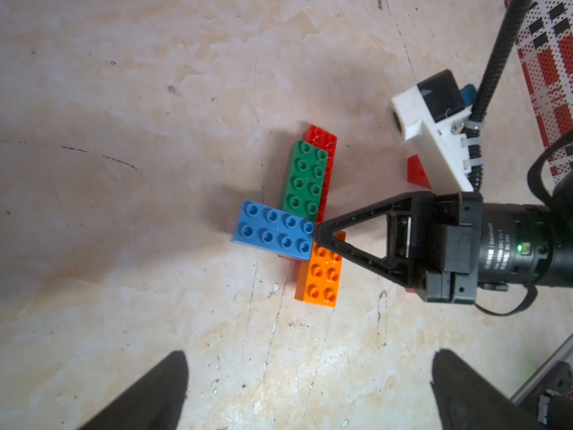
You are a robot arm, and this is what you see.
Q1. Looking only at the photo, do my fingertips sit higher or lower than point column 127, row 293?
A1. lower

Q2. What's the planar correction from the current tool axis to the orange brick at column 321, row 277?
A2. right 0.4 inches / down 1.9 inches

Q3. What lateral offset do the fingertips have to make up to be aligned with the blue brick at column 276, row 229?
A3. left 1.0 inches

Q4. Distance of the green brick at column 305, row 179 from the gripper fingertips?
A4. 5.9 inches

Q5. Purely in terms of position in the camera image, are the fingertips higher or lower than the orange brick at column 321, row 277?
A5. lower

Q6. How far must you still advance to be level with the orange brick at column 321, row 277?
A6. 4.2 inches

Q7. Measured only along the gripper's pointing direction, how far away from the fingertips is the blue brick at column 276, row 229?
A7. 4.5 inches

